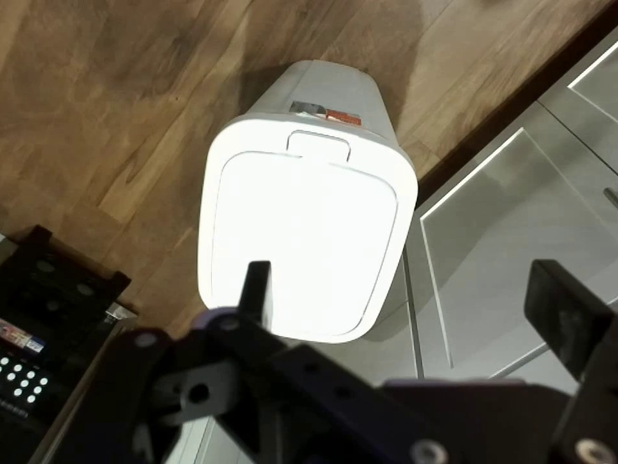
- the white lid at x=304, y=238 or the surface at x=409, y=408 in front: The surface at x=409, y=408.
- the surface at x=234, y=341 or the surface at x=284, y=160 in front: The surface at x=234, y=341.
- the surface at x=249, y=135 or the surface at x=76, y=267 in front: The surface at x=249, y=135.
